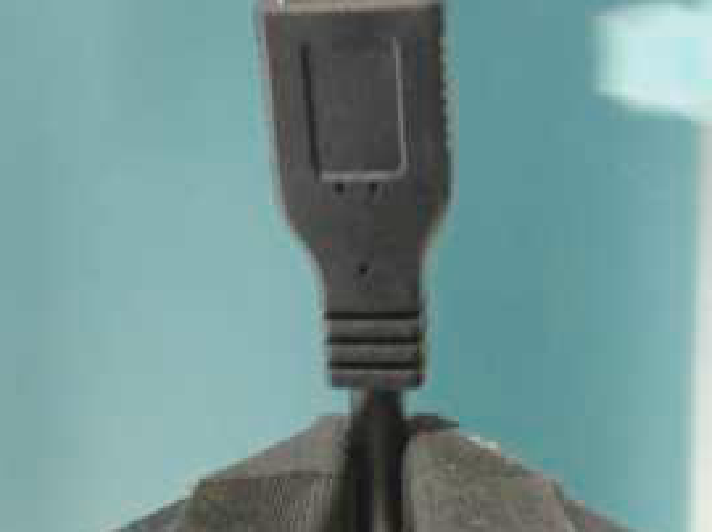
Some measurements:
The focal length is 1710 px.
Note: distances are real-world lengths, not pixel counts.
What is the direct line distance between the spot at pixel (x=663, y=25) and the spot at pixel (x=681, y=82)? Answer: Around 8 mm.
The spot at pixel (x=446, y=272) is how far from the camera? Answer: 239 mm or so.
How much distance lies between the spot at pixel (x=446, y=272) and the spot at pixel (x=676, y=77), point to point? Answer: 41 mm
